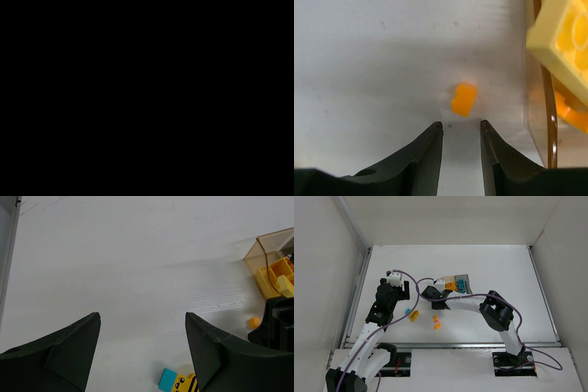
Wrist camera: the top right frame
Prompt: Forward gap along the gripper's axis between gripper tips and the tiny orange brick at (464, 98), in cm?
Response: About 1.0 cm.

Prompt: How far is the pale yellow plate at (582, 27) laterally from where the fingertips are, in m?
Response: Maybe 0.045 m right.

